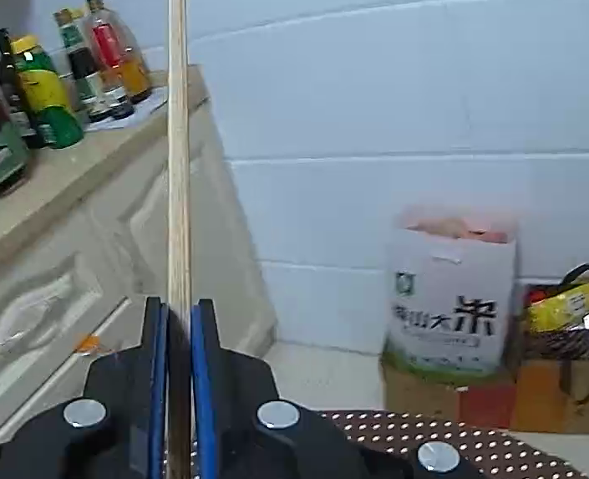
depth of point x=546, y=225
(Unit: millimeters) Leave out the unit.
926

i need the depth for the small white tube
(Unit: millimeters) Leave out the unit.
can't see any small white tube

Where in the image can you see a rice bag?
x=448, y=300

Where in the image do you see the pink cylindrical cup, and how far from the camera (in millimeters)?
not in frame

